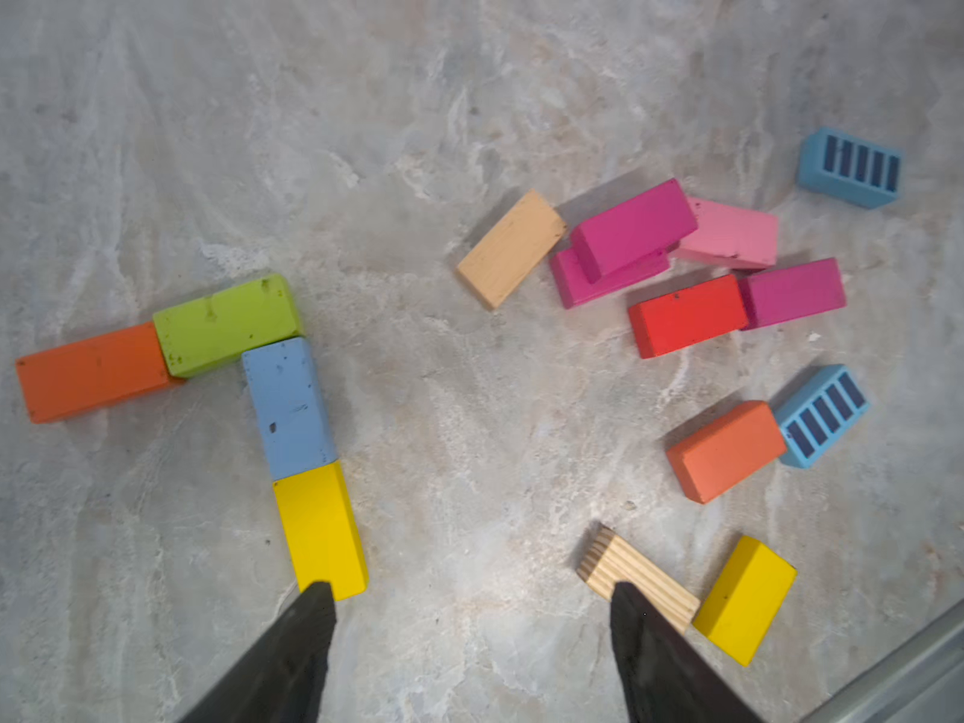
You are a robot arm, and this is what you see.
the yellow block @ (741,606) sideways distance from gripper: 15 cm right.
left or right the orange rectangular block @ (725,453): Right.
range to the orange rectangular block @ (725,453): 22 cm.
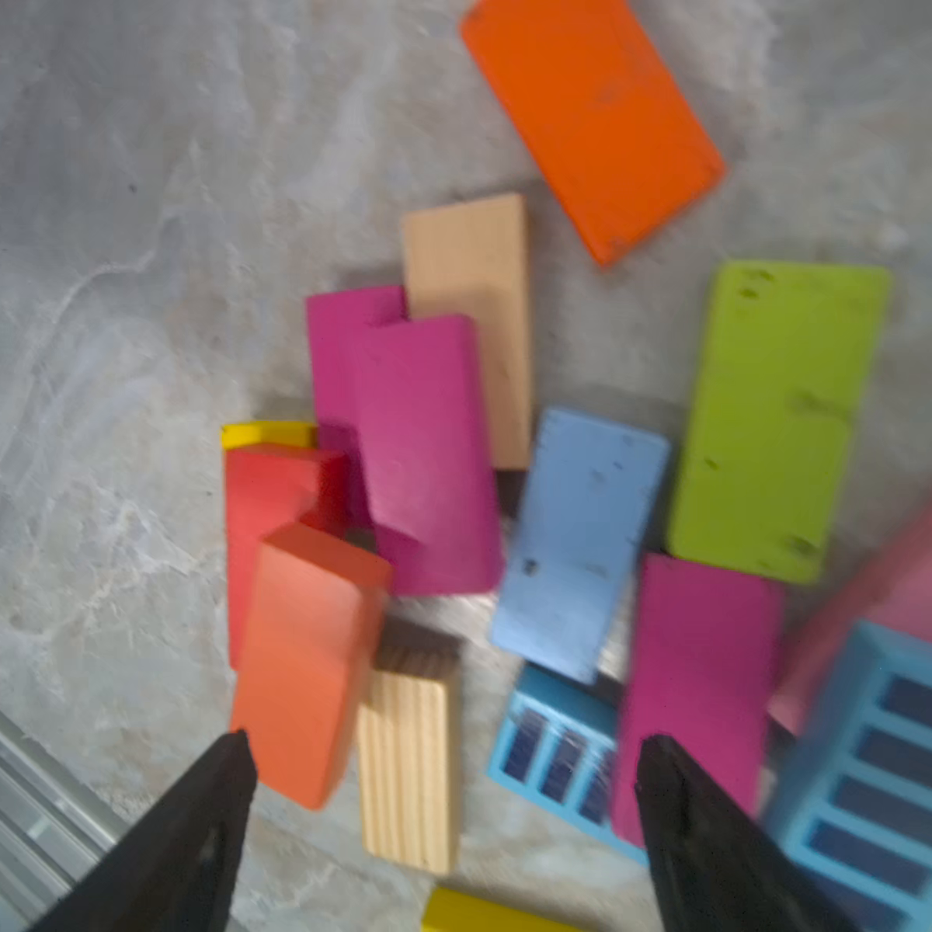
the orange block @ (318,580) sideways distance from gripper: 3 cm left.
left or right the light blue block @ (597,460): Right.
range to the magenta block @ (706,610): 12 cm.
